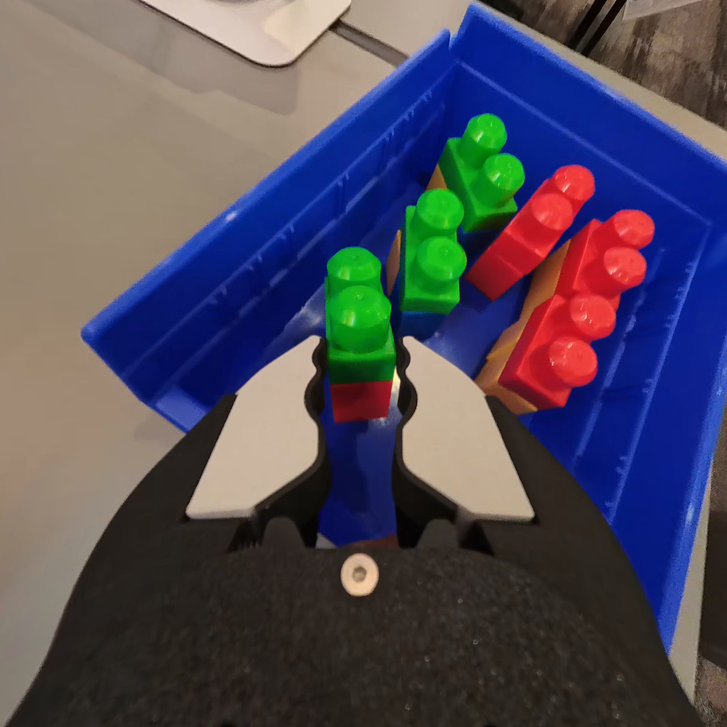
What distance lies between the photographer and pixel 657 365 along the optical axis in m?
0.162

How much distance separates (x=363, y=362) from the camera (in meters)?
0.137

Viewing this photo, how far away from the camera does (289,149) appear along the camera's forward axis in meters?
0.265

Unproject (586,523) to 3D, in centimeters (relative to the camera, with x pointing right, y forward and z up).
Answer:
(4.4, 6.0, -3.2)

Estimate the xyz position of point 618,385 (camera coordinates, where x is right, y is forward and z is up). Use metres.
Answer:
(0.147, 0.175, -0.013)

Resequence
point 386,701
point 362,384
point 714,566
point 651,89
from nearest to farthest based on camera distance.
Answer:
point 386,701, point 362,384, point 714,566, point 651,89

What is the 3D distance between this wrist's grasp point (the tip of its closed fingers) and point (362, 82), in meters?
0.313

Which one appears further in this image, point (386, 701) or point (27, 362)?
point (27, 362)

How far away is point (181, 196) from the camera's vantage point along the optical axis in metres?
0.236

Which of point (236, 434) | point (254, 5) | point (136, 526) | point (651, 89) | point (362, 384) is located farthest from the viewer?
point (651, 89)

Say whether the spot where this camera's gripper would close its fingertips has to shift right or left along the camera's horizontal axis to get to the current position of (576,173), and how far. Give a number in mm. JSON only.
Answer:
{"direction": "right", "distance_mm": 134}

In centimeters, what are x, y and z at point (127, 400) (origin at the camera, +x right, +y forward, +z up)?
(-14.6, 18.9, -2.3)

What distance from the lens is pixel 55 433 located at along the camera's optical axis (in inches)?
7.01

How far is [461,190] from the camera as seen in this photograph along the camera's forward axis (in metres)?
0.208

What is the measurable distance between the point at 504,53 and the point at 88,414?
0.341 m

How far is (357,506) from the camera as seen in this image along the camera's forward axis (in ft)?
0.627

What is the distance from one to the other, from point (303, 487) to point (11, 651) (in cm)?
21.0

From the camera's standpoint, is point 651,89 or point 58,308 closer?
point 58,308

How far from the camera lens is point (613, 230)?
0.617 ft

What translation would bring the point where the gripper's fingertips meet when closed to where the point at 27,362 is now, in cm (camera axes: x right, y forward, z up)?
(-20.4, 4.3, -0.9)

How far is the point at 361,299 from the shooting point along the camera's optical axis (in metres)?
0.131

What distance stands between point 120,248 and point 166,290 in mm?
153

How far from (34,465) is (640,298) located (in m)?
0.390

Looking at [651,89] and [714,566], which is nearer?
[714,566]

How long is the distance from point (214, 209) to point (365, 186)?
4.88 inches

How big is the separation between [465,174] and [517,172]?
0.033m

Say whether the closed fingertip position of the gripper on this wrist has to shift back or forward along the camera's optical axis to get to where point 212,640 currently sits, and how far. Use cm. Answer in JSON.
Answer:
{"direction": "back", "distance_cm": 10.1}
